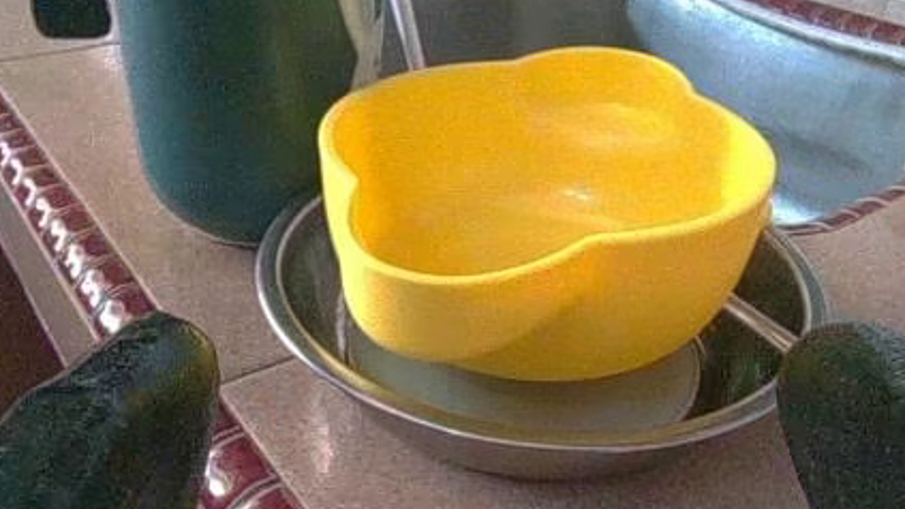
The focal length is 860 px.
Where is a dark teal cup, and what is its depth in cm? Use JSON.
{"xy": [236, 41], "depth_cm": 23.3}
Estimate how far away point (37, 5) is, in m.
0.195
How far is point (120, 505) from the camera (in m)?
0.070
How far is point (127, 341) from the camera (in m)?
0.087
